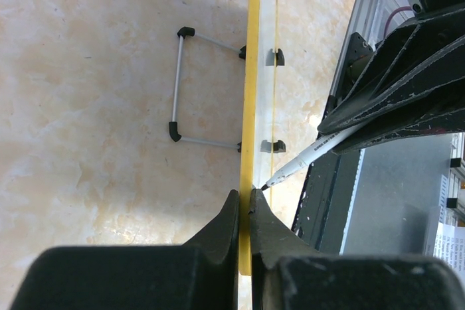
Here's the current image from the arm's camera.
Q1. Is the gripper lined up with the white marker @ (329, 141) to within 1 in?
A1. no

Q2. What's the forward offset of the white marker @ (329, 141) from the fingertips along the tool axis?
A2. 4.4 cm or so.

